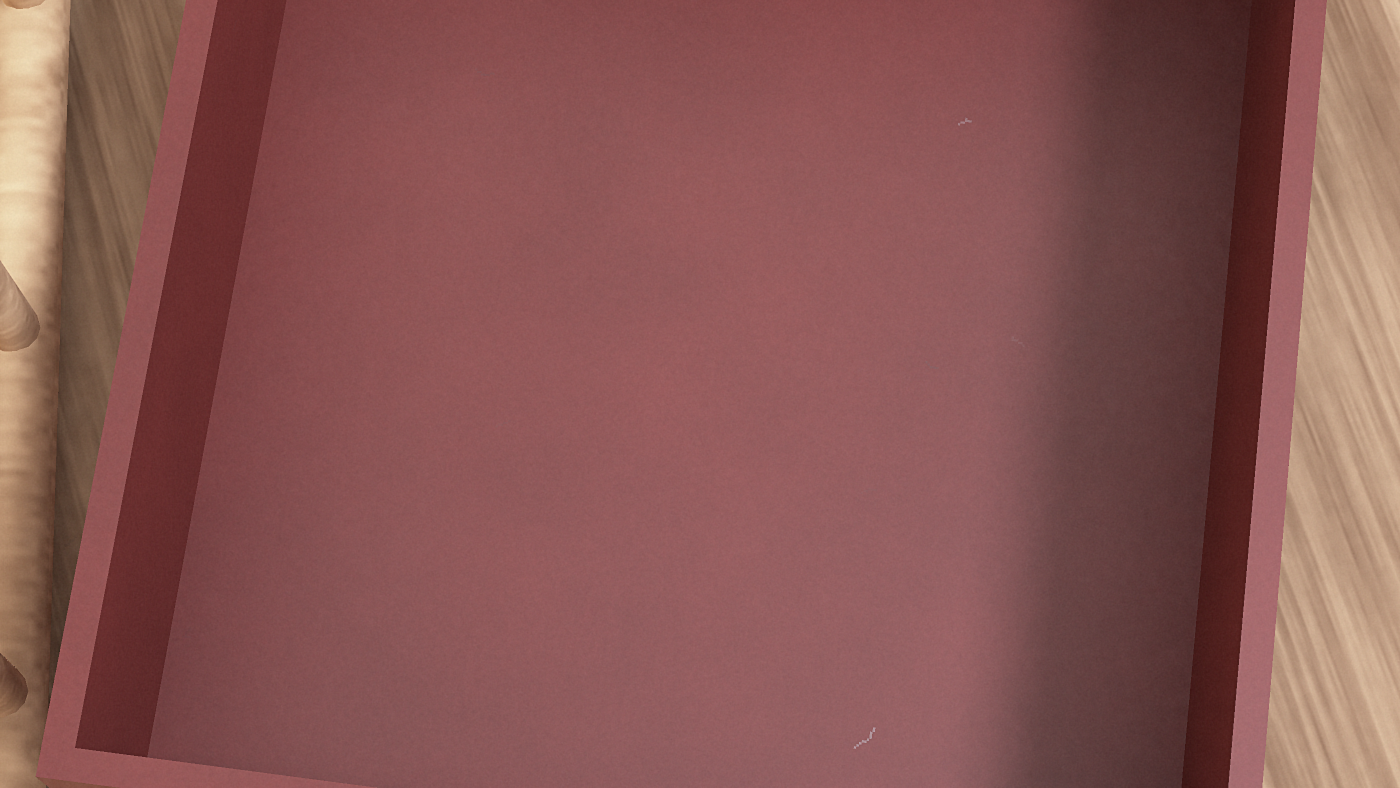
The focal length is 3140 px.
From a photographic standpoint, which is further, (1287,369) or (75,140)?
(75,140)

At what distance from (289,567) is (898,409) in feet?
0.282

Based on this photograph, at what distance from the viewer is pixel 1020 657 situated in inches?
16.64

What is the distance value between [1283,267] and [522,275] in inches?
4.25

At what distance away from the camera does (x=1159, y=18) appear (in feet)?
1.473

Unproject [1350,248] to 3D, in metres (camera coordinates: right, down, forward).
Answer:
(0.092, -0.020, 0.442)

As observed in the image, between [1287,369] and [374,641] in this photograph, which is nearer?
[1287,369]

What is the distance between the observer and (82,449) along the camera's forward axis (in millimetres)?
434

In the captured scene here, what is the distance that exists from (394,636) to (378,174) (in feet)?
0.218

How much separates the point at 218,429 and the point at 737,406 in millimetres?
71

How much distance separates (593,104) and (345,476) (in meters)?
0.064

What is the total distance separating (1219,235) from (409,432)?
0.381ft

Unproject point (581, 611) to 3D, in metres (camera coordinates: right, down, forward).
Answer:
(-0.016, 0.029, 0.425)

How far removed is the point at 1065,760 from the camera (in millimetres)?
419

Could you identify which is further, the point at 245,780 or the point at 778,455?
the point at 778,455

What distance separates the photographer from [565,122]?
0.445m

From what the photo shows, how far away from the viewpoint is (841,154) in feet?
1.454

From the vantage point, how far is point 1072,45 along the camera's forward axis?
448 mm

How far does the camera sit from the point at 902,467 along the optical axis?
43.0 centimetres

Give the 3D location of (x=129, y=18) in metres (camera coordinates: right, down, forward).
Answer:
(-0.082, -0.054, 0.453)

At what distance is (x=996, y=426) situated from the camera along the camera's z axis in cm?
43.2
